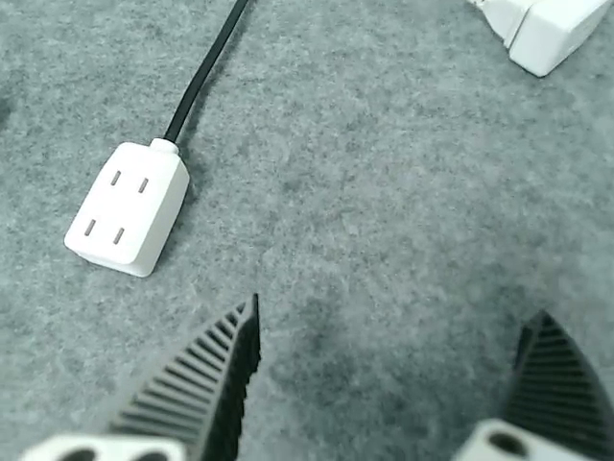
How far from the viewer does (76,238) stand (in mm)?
147

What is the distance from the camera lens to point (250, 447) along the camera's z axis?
0.140 meters

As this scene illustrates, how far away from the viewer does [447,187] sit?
0.168 metres

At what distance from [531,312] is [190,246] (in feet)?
0.404

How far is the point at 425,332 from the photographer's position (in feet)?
0.495

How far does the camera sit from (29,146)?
17.7 centimetres

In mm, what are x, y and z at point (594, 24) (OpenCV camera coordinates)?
(121, -83, 175)

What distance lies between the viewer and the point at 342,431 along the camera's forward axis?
5.58 inches

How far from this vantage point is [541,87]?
0.180 metres

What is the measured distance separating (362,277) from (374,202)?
3.0 centimetres

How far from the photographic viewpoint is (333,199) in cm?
16.8

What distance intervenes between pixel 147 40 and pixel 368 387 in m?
0.172

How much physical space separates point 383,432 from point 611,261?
0.102 m

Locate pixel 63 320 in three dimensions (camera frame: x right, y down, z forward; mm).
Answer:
(-82, 32, 154)

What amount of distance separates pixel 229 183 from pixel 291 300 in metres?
0.052

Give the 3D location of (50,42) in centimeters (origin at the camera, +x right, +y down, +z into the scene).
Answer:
(-11.1, -8.4, 19.6)

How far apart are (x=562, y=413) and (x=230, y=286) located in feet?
0.351

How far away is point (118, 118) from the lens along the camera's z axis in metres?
0.182
